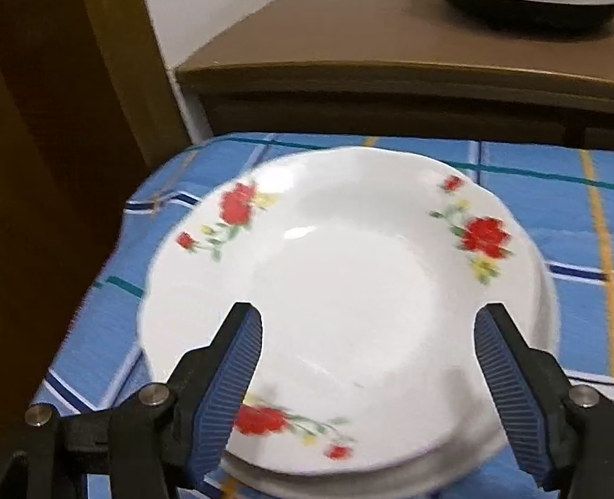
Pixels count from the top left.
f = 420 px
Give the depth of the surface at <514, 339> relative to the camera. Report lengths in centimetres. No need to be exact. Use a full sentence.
The estimated depth of the surface at <514, 339> from the camera is 9 cm.

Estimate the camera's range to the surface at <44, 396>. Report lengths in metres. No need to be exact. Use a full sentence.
The z-distance from the camera to the surface at <44, 396> is 0.21 m.

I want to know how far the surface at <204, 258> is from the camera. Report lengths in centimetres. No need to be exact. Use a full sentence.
The camera is separated from the surface at <204, 258> by 22 cm.

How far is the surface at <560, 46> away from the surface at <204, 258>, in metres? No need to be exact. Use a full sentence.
From the surface at <560, 46> to the surface at <204, 258> it is 0.33 m.

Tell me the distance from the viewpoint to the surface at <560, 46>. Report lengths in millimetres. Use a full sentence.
The surface at <560, 46> sits 284 mm from the camera.

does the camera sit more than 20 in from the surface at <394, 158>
no

